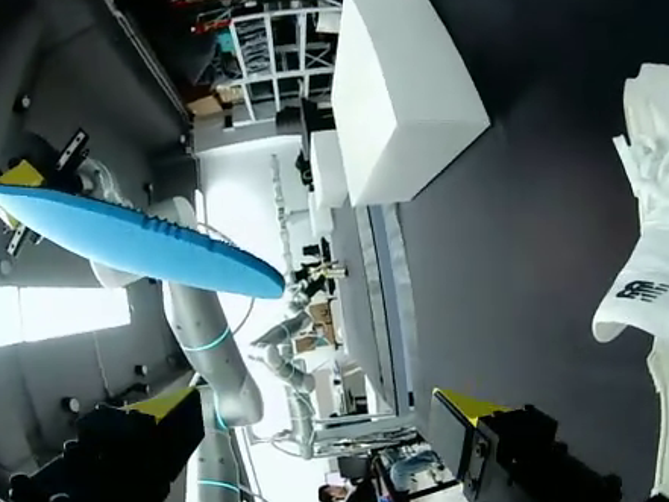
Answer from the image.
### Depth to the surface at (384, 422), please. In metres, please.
1.93 m

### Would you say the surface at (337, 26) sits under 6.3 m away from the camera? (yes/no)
Yes

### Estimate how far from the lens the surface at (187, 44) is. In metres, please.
2.61 m

